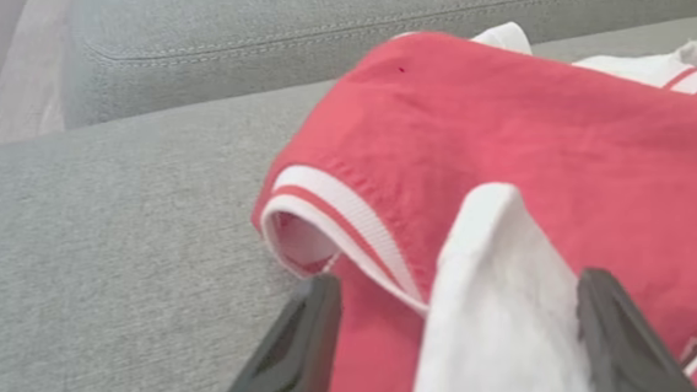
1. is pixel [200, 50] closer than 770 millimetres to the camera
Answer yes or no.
yes
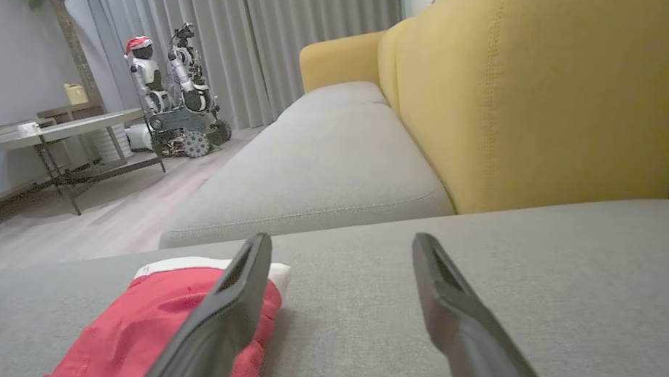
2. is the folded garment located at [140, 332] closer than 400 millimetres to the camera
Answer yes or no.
yes
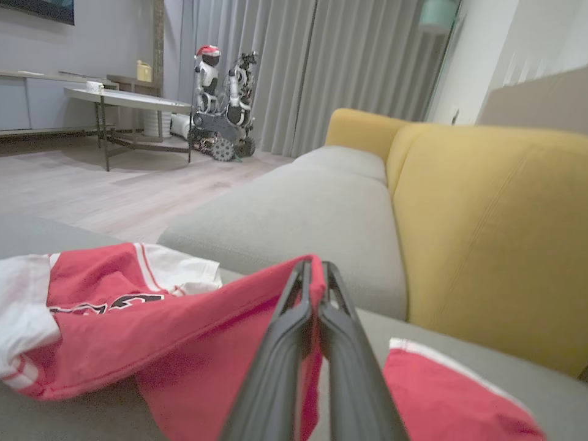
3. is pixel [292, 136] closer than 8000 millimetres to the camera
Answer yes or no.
yes
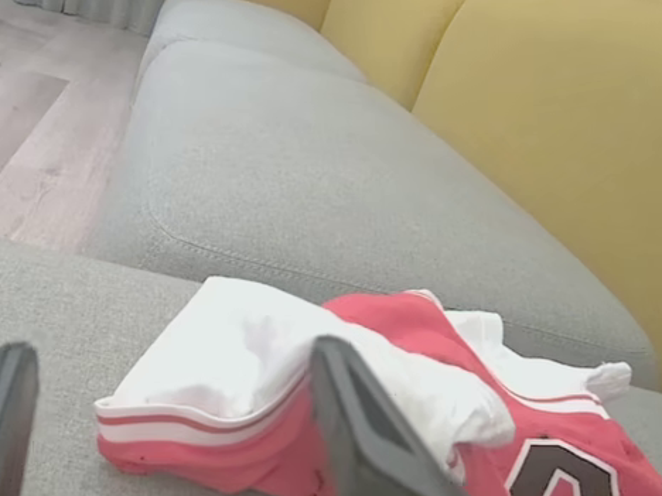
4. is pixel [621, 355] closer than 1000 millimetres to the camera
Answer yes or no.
yes
